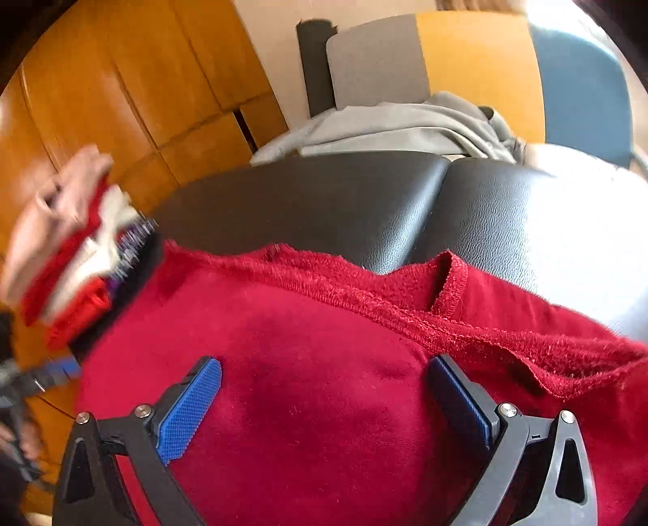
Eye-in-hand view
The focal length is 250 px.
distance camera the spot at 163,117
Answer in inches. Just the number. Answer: 30.8
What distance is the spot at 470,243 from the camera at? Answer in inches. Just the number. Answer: 7.7
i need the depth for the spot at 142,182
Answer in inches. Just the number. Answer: 31.4
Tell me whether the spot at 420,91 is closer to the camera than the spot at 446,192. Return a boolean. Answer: False
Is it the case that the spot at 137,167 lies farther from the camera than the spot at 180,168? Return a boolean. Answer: False
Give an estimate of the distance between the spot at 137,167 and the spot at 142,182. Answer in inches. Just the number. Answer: 3.0
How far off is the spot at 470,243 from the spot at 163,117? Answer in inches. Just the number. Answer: 50.7
